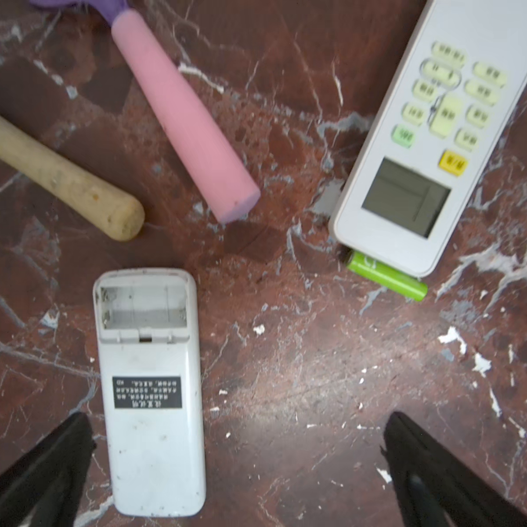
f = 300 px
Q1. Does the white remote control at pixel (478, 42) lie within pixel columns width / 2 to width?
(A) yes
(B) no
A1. (A) yes

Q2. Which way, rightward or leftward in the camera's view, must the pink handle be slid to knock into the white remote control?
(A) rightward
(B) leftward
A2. (A) rightward

